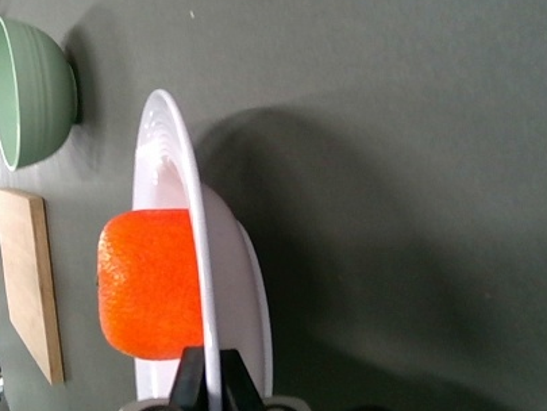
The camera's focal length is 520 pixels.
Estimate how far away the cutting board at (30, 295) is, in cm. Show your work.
Actual span ≈ 24.6 cm
Endpoints: (18, 191), (38, 364)
Apparent span = √((38 − 18)² + (364 − 191)²) = 174 px
Distance = focal length × actual span / apparent span = 520 × 24.6 / 174 = 73.5 cm
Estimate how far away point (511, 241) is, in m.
0.14
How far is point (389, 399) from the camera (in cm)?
18.8
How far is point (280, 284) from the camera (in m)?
0.23
